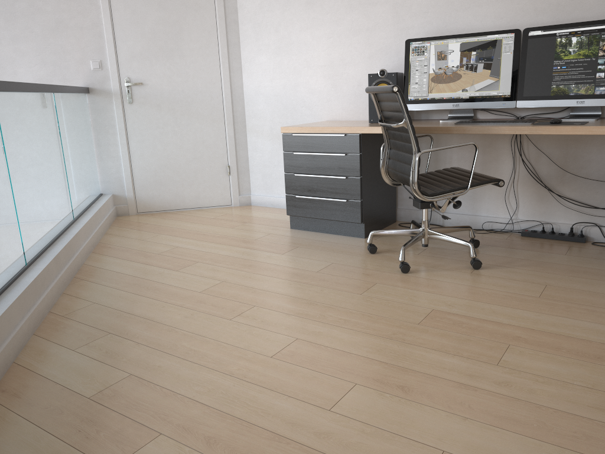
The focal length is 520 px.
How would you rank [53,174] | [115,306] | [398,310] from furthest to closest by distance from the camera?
[53,174] > [115,306] > [398,310]

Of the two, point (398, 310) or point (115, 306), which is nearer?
point (398, 310)

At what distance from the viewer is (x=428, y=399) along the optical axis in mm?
1698

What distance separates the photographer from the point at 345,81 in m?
3.97

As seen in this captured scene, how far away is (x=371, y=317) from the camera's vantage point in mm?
2327

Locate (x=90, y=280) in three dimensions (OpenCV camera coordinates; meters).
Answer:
(-1.21, 0.30, 2.98)

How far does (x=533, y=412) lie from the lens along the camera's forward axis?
5.27ft

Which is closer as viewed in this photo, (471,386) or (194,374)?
(471,386)

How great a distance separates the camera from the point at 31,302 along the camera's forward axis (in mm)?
2368

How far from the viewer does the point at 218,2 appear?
4.33 m

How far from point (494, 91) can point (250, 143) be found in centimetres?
216

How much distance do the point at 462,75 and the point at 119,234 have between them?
2.69 meters

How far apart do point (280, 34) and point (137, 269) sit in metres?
2.23

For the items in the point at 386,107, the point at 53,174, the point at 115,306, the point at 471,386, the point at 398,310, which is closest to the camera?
the point at 471,386

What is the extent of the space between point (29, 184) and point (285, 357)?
67.7 inches

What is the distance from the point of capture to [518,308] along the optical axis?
2340 mm

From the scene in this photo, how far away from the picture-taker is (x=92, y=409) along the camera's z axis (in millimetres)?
1731

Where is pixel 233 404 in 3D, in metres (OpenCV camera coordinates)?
(-0.23, 0.58, 1.73)

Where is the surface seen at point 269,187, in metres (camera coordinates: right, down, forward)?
(-0.30, -0.35, 4.63)

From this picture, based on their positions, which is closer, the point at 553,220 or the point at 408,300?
the point at 408,300

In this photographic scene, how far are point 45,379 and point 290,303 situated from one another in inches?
42.7

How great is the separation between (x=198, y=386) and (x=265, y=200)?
9.65ft

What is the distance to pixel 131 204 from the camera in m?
4.59
